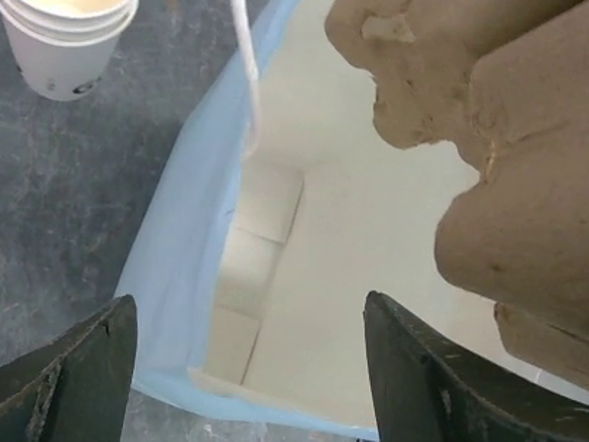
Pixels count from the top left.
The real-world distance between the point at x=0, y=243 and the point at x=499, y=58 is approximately 365 millimetres.
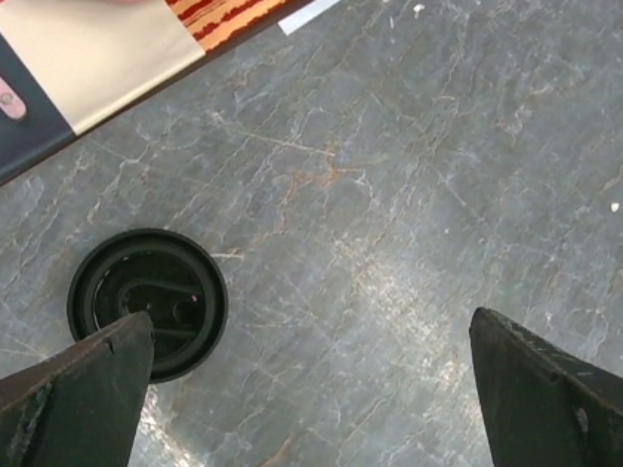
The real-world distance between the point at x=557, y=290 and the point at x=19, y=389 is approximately 388 millimetres.
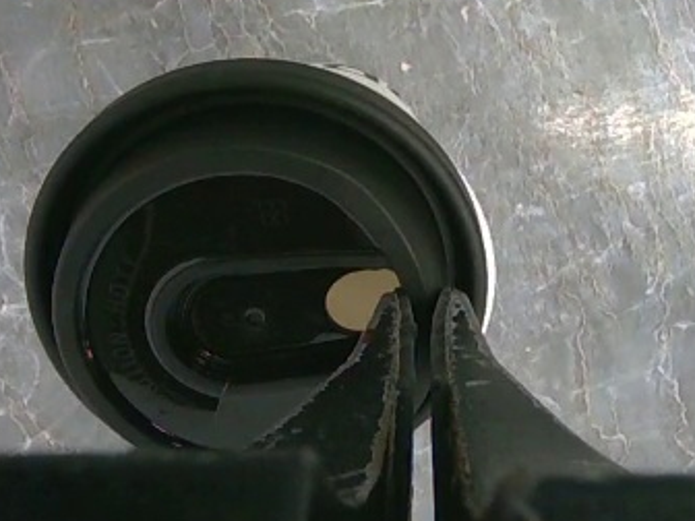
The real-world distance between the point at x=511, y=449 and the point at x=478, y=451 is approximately 4 millimetres.
